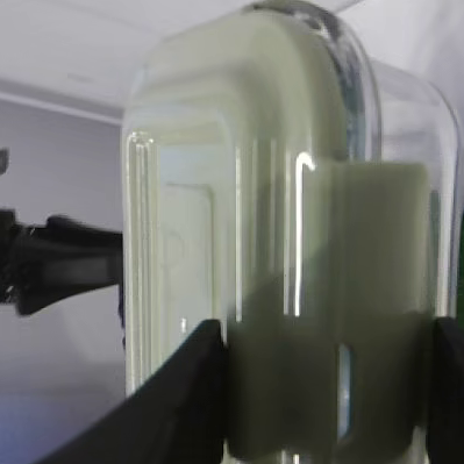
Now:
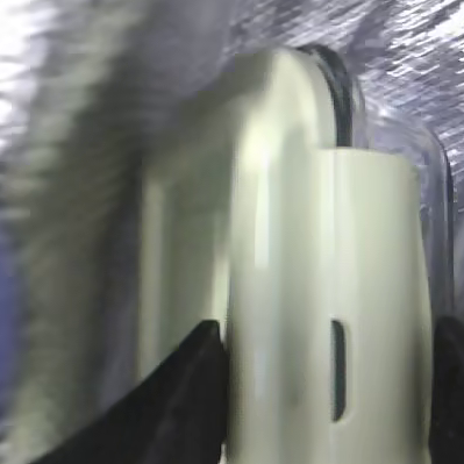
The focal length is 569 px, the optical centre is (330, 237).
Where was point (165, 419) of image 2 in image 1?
on the gripper
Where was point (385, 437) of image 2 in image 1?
moved
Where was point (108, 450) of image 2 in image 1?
on the gripper
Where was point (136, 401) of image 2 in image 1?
on the gripper
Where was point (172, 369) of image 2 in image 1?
on the gripper
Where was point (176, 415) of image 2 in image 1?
on the gripper
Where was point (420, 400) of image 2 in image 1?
on the gripper
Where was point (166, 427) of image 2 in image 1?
on the gripper
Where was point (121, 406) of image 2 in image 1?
on the gripper
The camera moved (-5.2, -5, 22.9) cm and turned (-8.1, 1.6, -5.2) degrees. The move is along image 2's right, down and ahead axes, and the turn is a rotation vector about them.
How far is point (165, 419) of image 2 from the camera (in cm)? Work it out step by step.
Match in image 1: it moves with the camera, so can't triangulate
Depth by eye ≈ 8.0 cm
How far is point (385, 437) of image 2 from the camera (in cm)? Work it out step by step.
Match in image 1: it moved, so can't triangulate
Depth by eye ≈ 9.8 cm
